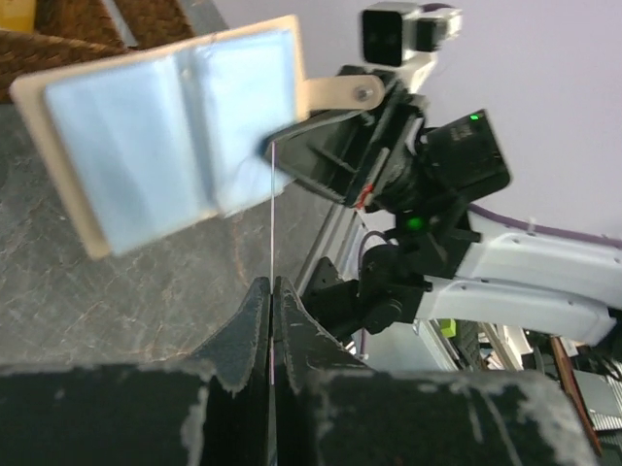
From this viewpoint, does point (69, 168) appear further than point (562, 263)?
No

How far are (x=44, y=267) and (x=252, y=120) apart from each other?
0.590 feet

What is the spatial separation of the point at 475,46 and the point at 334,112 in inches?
17.50

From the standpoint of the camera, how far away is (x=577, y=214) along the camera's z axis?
709 millimetres

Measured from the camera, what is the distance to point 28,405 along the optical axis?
0.098ft

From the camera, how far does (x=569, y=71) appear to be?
0.61 meters

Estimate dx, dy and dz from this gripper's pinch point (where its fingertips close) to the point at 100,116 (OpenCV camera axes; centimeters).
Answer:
(-8.8, -7.5, 4.5)

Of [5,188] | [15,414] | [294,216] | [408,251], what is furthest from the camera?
[294,216]

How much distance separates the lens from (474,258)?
0.41 metres

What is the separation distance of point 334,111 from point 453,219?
161 millimetres

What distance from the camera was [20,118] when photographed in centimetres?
30.3

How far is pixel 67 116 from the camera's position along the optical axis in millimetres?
185

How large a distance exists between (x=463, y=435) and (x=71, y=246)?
333mm

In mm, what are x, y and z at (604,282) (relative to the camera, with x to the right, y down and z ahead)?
(276, 47, 416)

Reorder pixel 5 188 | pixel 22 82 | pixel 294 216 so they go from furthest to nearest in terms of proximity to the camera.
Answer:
pixel 294 216, pixel 5 188, pixel 22 82

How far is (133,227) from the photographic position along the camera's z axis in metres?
0.23

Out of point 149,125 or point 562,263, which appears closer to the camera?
point 149,125

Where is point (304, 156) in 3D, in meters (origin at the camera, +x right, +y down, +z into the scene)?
(-0.005, -0.051, 0.281)

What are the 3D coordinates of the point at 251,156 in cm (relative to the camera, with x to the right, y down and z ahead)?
(-3.7, -4.7, 25.6)

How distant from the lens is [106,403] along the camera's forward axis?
0.100 feet

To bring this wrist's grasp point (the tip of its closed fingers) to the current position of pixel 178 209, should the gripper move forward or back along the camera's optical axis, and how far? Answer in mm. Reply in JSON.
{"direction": "forward", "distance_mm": 92}

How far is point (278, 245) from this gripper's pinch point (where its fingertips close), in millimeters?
397

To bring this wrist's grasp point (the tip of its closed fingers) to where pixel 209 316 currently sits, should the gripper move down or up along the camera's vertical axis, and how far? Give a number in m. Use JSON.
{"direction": "down", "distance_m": 0.061}

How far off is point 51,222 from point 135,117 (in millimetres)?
145

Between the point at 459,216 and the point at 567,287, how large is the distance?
0.15 m

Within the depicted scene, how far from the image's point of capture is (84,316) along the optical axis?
0.954 feet

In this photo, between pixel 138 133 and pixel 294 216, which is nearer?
pixel 138 133
